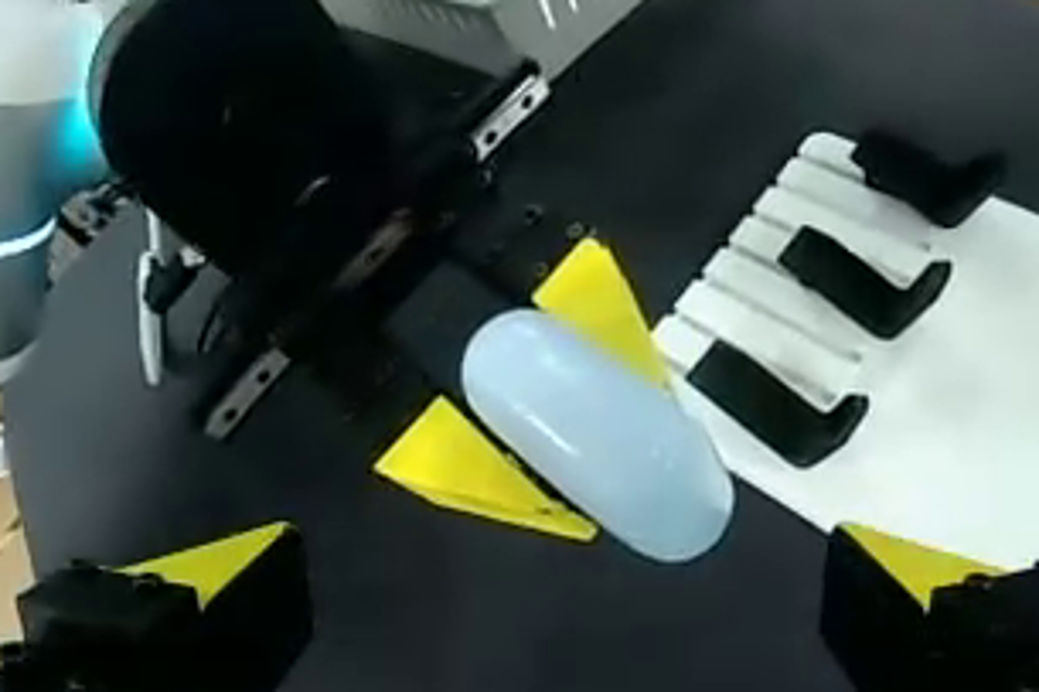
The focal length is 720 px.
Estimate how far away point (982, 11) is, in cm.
35.6
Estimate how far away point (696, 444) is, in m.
0.117
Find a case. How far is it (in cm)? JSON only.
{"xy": [601, 441], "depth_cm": 11.1}
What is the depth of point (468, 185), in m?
0.188
